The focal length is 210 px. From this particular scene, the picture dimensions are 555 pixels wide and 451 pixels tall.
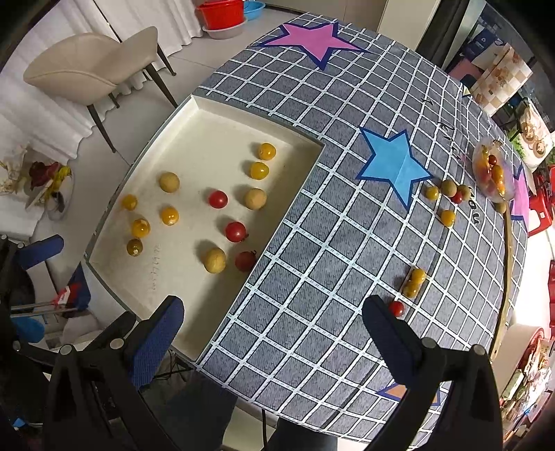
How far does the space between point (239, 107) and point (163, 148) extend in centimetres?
12.5

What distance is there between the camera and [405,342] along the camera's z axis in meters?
0.063

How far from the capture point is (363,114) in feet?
0.868

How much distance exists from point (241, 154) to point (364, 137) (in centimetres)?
17.3

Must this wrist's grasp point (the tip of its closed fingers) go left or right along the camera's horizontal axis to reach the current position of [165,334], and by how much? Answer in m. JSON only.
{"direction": "left", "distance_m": 0.050}

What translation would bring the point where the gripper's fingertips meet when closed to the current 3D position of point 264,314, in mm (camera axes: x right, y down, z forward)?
(-10, 52, 104)

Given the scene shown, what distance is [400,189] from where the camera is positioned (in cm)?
24.6

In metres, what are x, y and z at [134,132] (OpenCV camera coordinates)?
(-0.775, -0.586, 0.910)

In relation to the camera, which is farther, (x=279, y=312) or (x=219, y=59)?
(x=219, y=59)

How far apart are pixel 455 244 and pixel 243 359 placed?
13.20 inches

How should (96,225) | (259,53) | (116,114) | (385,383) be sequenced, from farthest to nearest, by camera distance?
(116,114) → (96,225) → (259,53) → (385,383)

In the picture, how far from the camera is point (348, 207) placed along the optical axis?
0.246m

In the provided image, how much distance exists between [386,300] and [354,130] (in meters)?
0.232

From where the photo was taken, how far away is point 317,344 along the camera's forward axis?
0.225 m

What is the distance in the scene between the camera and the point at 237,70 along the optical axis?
0.286 metres

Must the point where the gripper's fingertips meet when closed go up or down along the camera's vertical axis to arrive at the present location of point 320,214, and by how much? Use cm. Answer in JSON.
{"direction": "up", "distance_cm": 6.2}

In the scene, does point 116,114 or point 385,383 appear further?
point 116,114

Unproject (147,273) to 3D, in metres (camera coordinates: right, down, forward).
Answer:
(-0.162, 0.047, 0.240)

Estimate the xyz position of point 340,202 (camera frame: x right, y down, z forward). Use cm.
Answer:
(8.2, -4.1, 24.7)

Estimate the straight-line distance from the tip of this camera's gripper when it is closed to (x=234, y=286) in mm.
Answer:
117

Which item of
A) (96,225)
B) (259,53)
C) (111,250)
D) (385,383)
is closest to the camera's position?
(385,383)

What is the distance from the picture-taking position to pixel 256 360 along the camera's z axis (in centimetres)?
22.5

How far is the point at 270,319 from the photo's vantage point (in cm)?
23.2

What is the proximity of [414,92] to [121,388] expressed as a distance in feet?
1.683

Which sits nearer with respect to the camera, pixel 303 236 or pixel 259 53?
pixel 303 236

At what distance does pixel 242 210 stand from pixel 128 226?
0.551ft

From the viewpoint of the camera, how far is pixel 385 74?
10.96 inches
